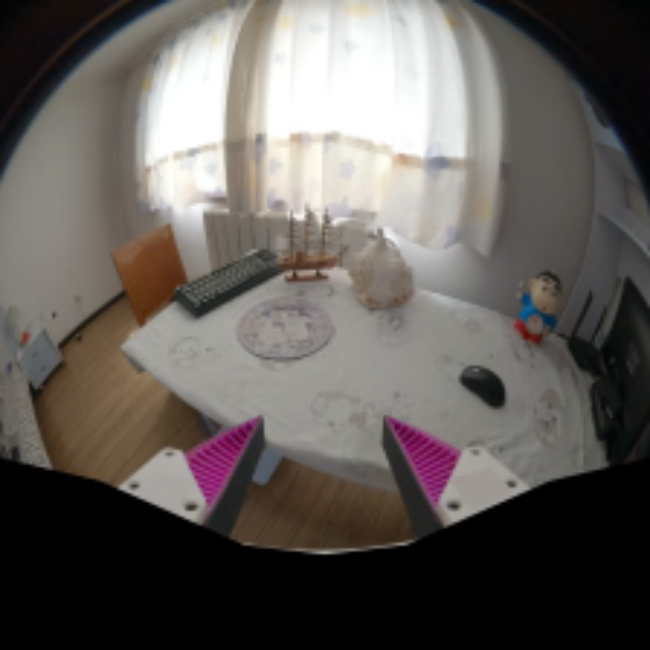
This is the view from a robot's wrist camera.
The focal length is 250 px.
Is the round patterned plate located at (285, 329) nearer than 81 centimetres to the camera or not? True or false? true
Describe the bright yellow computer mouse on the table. The mouse is black, not yellow.
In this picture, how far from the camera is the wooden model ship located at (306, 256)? 72.4 centimetres
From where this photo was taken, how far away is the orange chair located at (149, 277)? 94.3 centimetres
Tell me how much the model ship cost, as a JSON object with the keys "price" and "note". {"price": null, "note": "The price of the model ship can't be told from the photo."}
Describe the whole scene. A table with a white patterned cloth stands near a curtained window, holding a keyboard, a model sailing ship, a large pale shell-like object, a round patterned mat or plate, a mouse and a cartoon figurine. A brown chair stands beside the table on a wood-look floor, and a dark screen is at the right. Two gripper fingers with magenta ribbed parts reach in from the bottom of the view.
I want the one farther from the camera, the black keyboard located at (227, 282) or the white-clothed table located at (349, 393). the black keyboard
